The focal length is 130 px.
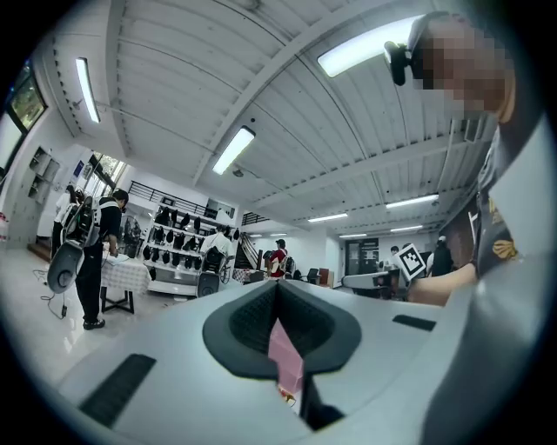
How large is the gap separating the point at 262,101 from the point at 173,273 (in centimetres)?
324.0

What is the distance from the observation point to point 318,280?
4332 millimetres

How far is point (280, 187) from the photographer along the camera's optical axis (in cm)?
289.3

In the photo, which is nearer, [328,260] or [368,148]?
[368,148]

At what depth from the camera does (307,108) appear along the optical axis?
116.6cm

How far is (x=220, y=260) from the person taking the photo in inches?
74.45

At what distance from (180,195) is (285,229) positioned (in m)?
4.686

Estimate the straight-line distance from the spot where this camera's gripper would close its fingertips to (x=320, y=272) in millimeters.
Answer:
5033

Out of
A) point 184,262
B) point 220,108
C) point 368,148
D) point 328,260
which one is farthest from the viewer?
point 328,260

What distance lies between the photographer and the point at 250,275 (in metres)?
3.063

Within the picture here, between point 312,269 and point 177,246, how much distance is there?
4.247 m

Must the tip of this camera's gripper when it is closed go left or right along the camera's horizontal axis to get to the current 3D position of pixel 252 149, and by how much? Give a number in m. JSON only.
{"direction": "left", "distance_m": 0.389}

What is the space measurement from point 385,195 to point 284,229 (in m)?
3.582

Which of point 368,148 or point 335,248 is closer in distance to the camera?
point 368,148

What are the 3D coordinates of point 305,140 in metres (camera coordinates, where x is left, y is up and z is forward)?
(-0.376, 1.107, 1.613)

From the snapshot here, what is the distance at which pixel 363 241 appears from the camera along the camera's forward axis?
4968 millimetres

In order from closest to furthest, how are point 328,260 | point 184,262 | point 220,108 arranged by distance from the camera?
point 220,108 → point 184,262 → point 328,260

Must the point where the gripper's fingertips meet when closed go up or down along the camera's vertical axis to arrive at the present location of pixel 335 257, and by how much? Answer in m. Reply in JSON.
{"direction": "down", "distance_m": 1.386}

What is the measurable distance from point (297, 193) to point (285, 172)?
58.5 cm

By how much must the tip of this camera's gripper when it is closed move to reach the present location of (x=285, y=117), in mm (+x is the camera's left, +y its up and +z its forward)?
(-81, 1283, 1212)

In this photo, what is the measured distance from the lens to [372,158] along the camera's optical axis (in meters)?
1.661

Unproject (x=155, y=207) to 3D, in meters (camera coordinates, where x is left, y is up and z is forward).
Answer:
(2.372, 0.271, 2.010)

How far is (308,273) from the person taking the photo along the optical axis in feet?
15.029

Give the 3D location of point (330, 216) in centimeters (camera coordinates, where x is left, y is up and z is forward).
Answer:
(-150.3, 12.4, 359.6)

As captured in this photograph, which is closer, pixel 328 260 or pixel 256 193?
pixel 256 193

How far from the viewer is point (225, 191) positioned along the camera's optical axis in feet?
10.961

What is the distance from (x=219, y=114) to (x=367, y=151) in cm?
206.9
